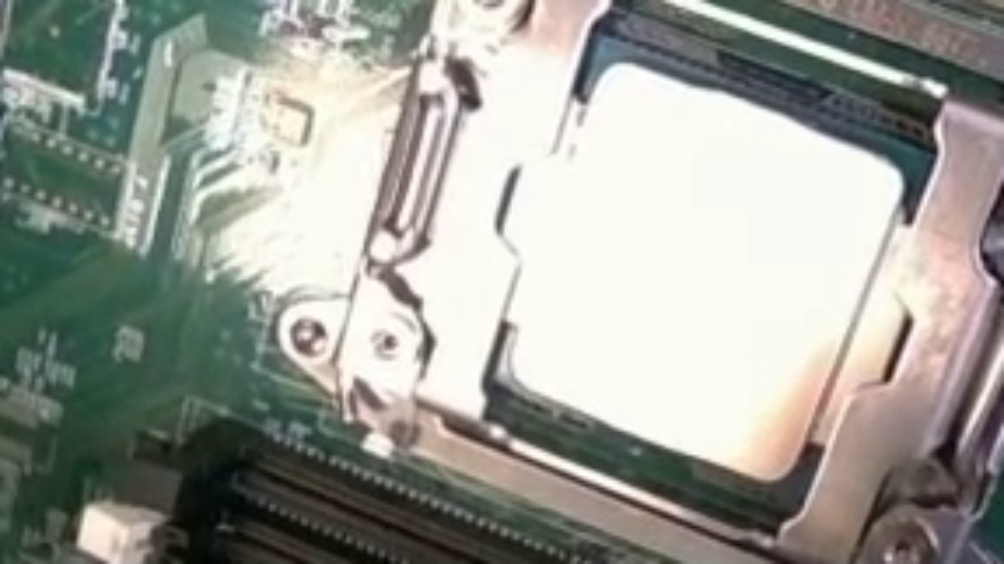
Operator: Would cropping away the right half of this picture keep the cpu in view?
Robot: no
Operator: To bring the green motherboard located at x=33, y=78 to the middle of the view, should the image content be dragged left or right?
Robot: right
